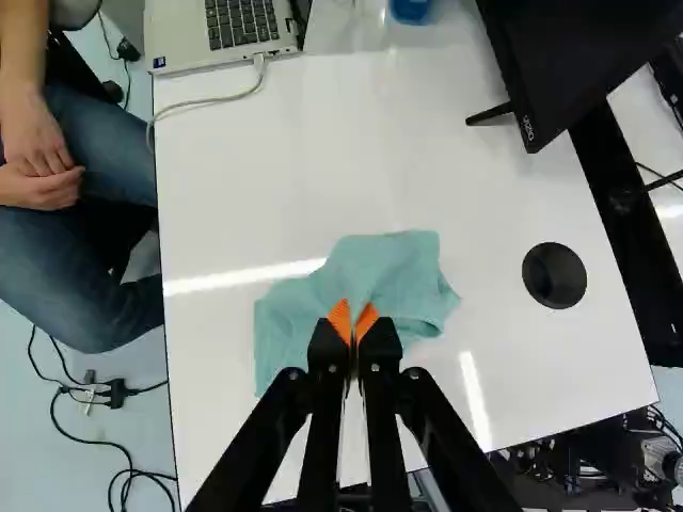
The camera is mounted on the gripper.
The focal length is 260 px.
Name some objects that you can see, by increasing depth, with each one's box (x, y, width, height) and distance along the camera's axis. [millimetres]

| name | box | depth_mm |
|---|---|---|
| black monitor | [477, 0, 206, 153] | 261 |
| white cable | [146, 53, 121, 101] | 366 |
| silver laptop | [144, 0, 155, 74] | 366 |
| black power cable | [50, 387, 127, 125] | 950 |

